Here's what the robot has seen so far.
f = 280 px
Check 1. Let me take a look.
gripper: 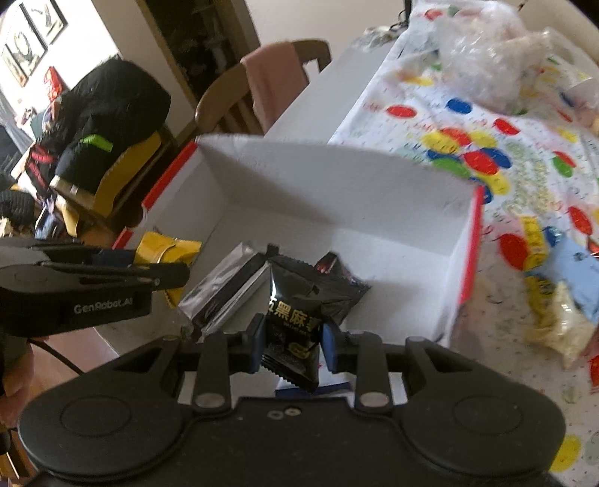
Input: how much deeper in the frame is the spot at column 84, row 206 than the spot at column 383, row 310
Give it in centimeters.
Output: about 97.5cm
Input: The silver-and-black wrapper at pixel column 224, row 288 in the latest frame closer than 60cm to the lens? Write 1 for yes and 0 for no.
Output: 1
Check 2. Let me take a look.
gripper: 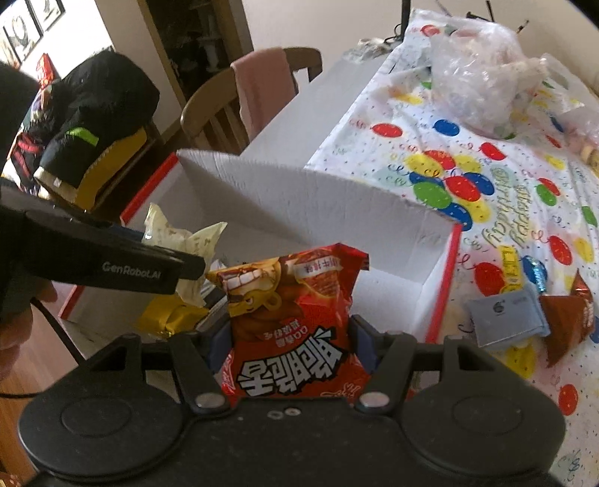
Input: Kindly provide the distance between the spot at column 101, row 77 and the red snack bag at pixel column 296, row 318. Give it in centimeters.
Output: about 176.3cm
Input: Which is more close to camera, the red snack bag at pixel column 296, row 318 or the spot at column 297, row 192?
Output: the red snack bag at pixel column 296, row 318
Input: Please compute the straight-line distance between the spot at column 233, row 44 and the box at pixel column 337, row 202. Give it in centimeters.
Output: about 264.5cm
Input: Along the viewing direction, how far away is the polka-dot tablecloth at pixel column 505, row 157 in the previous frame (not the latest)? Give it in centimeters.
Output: about 28.7cm
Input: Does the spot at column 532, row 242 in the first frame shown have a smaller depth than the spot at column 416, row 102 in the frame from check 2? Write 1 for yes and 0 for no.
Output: 1
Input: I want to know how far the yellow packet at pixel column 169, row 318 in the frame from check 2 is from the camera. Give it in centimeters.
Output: about 22.0cm
